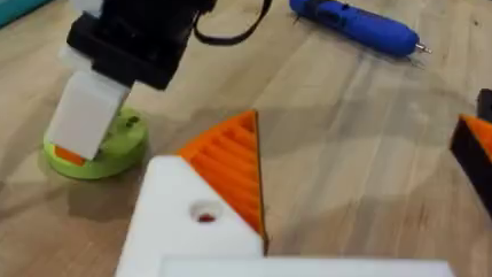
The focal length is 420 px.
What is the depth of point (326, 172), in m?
0.403
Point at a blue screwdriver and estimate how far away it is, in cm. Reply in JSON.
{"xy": [372, 30], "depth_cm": 59.1}
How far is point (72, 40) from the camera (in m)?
0.247
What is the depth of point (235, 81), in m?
0.505
